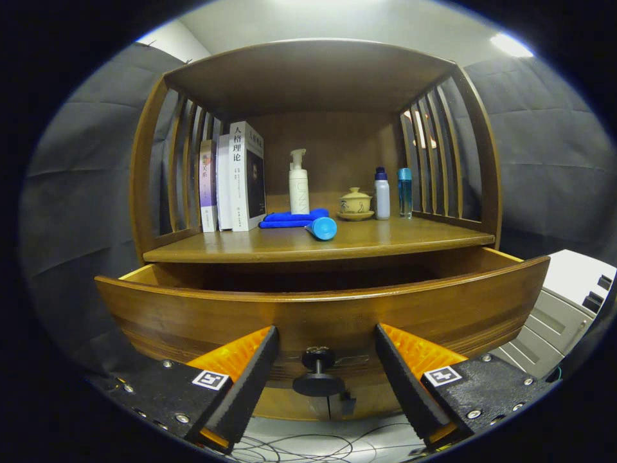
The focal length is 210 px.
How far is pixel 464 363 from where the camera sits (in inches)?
2.20

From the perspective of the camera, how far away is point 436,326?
0.431ft

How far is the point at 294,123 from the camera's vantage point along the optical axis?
530 millimetres

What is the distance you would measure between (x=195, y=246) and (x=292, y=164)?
29.9 centimetres

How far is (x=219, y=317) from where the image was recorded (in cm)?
13.7

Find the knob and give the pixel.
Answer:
(318,373)

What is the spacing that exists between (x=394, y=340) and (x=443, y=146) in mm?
430

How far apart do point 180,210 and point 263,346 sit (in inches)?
14.44

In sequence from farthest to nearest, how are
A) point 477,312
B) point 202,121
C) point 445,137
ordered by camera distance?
point 202,121
point 445,137
point 477,312

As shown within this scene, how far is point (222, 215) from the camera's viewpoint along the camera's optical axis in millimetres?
414

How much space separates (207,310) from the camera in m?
0.136

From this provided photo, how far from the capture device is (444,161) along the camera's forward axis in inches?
13.68

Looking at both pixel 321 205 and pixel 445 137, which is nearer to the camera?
pixel 445 137

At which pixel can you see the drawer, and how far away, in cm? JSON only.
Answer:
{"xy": [322, 309], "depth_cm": 13.2}

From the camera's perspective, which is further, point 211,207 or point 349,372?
point 211,207

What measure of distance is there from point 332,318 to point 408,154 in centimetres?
56.0

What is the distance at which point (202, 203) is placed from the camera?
1.363 ft

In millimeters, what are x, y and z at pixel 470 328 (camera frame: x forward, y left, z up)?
(131, -148, -101)

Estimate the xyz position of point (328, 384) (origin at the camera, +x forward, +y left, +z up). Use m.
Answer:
(0.099, -0.011, -0.111)
